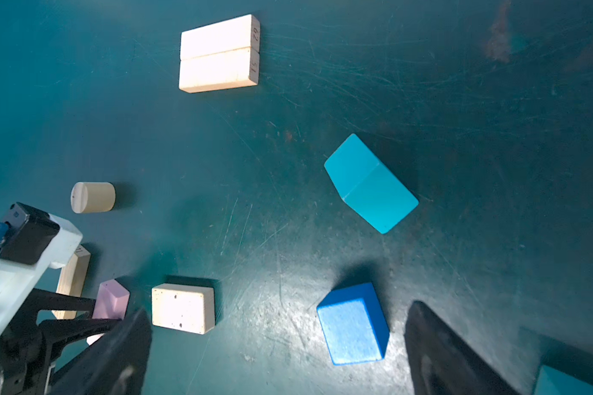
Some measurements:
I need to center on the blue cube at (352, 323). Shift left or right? Right.
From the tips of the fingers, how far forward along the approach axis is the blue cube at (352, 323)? 1.6 inches.
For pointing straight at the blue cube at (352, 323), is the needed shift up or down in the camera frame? Down.
